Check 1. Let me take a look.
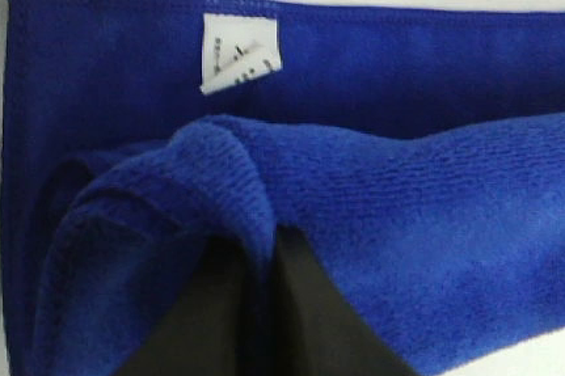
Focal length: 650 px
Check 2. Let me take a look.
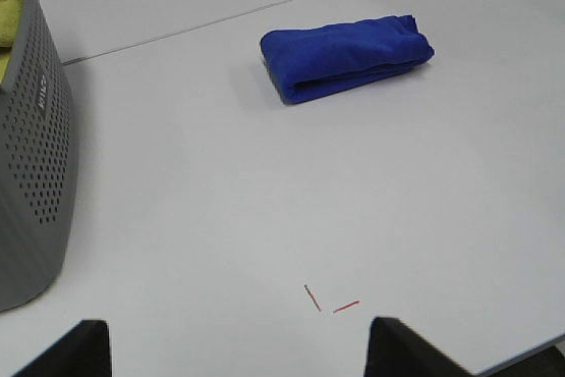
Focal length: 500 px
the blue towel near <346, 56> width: 7.3 cm
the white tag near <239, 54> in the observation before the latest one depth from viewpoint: 20.2 cm
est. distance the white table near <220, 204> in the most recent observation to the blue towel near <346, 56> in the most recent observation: 22.5 cm
